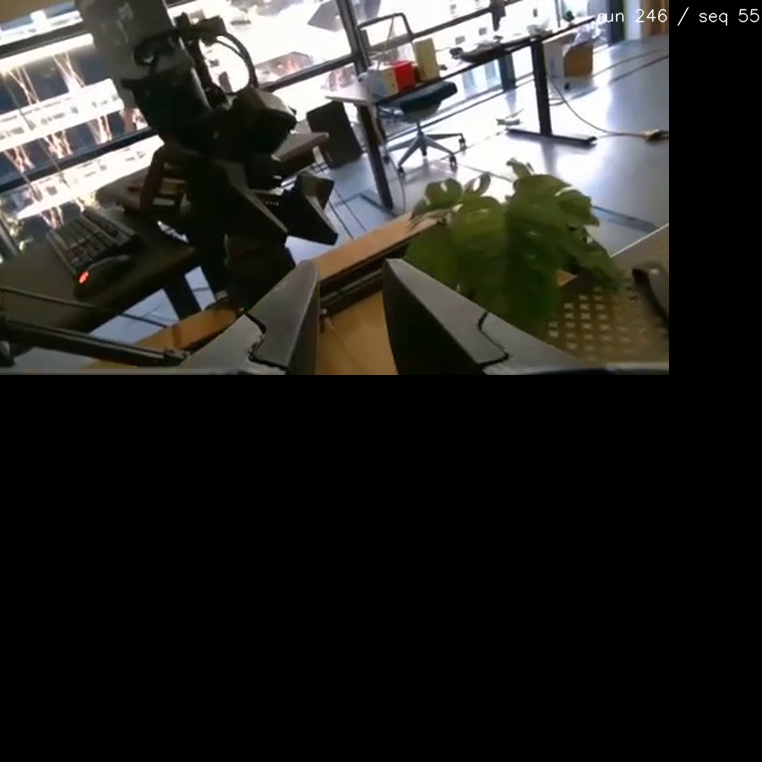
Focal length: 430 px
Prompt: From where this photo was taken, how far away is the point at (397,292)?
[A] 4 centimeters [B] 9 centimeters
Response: [B]

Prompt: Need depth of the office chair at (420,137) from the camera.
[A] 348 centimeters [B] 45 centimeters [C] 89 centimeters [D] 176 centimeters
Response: [A]

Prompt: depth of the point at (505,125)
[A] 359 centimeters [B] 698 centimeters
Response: [A]

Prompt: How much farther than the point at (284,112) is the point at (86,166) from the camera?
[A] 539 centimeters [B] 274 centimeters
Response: [B]

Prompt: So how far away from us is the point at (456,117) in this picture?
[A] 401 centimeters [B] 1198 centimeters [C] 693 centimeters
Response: [A]

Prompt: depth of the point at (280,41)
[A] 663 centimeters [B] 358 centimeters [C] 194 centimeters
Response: [B]

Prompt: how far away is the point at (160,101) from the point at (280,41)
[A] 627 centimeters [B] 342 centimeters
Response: [B]

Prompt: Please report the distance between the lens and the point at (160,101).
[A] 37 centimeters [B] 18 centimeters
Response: [A]

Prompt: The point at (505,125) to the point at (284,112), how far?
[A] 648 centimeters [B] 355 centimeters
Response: [B]

